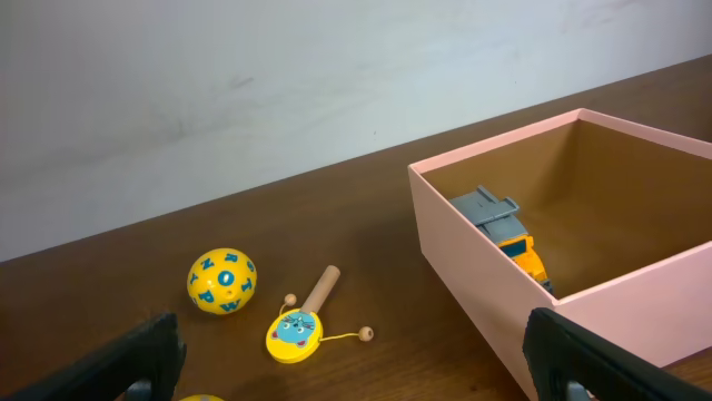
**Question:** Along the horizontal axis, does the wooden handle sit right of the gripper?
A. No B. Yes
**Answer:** A

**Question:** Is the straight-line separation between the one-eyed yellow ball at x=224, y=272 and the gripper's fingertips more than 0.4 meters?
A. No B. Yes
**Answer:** A

